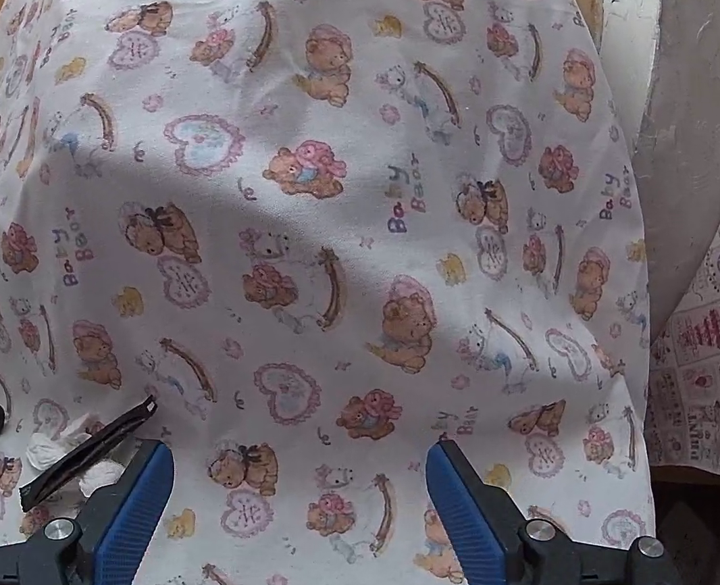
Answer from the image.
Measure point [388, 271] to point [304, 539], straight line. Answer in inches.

About 5.0 in.

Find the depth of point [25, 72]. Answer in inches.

About 7.2 in.

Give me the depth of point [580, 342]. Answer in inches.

About 8.9 in.

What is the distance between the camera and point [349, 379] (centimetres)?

About 19.4 cm.

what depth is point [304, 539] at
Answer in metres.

About 0.166 m.

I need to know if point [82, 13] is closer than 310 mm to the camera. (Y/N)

Y.

